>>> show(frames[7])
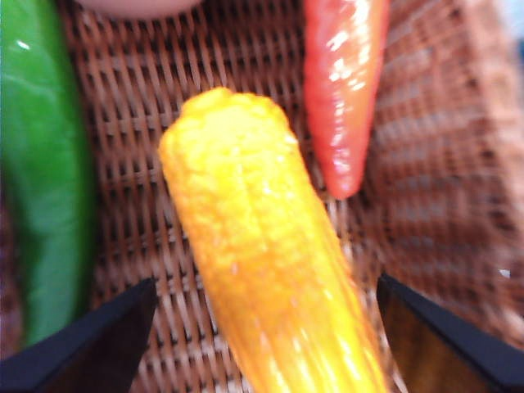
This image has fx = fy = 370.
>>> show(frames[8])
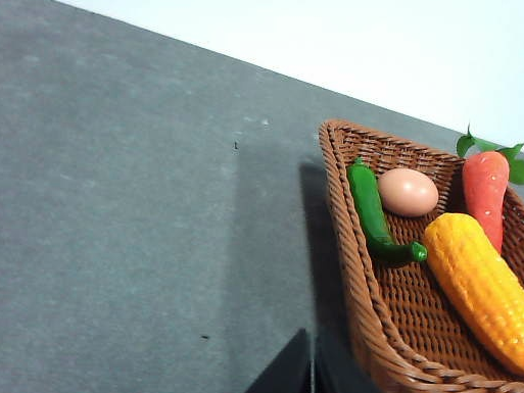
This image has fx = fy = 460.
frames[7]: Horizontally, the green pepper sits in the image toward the left.
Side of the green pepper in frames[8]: right.
